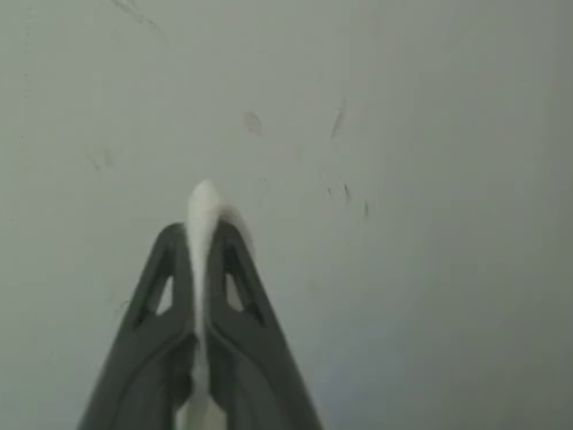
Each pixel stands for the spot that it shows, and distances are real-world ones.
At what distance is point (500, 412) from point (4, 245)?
475mm

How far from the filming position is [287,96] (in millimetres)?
388

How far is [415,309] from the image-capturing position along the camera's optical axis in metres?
0.499

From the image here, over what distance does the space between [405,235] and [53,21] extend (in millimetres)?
304

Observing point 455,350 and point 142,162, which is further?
point 455,350

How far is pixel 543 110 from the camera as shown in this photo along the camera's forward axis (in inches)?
18.55

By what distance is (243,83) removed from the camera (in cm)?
37.3

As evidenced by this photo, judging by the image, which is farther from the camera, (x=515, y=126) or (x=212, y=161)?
(x=515, y=126)

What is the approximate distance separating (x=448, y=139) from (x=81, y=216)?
277 mm

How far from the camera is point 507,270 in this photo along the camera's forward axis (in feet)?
1.704

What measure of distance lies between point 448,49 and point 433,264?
0.173 meters

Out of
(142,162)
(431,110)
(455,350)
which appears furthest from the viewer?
(455,350)

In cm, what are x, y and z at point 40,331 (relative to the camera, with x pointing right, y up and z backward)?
(-17.1, -8.2, -38.8)

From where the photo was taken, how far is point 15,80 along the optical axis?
0.319m

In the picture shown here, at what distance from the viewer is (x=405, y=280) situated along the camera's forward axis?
0.484 meters

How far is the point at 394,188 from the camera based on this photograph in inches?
17.59

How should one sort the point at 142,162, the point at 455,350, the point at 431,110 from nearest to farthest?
the point at 142,162, the point at 431,110, the point at 455,350

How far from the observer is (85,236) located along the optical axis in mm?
372

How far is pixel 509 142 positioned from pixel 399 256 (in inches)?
4.94

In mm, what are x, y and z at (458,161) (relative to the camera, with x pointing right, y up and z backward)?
(132, 43, -459)

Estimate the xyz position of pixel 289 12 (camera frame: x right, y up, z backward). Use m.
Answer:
(0.002, 0.134, -0.369)

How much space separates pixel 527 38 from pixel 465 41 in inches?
2.18
